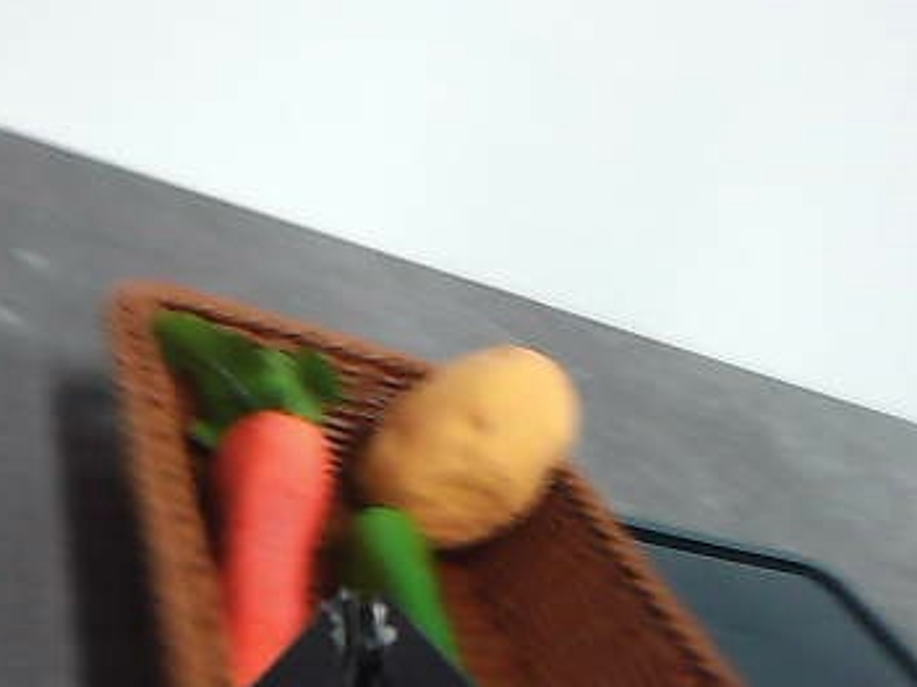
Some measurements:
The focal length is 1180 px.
If the tan potato at column 474, row 445 were shoved sideways into the carrot at column 273, row 544, which side of the tan potato at column 474, row 445 would take the hit, left or right, as the camera sees it?
1. left 2. right
1
If paint floods the photo upward from the bottom, does the tan potato at column 474, row 445 stay clear of it longer than the pepper at column 401, row 575?
1. no 2. yes
2
If the carrot at column 273, row 544 slides left in the image, does the sideways gap between it and the tan potato at column 474, row 445 get smaller?
1. no 2. yes
1
